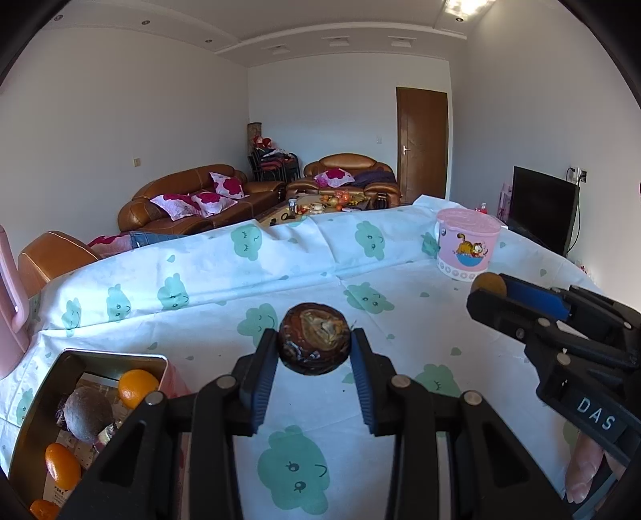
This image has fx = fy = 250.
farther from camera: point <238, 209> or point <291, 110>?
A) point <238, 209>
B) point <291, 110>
B
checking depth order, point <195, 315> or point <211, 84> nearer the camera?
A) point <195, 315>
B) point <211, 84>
A
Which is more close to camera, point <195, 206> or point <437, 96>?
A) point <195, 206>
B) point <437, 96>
A
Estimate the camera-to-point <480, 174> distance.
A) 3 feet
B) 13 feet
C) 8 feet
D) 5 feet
C
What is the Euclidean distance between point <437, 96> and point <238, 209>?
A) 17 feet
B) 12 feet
B
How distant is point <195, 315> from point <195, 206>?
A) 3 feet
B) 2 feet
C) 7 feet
C
